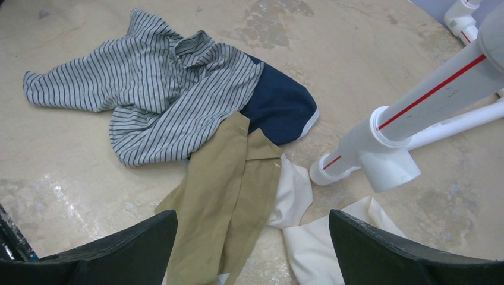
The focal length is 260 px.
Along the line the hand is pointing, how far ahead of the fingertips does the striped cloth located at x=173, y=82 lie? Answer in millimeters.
Approx. 231 mm.
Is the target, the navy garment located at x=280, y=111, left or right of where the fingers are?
Confirmed: right.
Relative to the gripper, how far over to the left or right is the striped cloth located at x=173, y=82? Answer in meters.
Maybe 0.106 m to the left.
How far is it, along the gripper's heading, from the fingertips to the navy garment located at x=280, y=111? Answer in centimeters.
21.4 cm in the pointing direction.
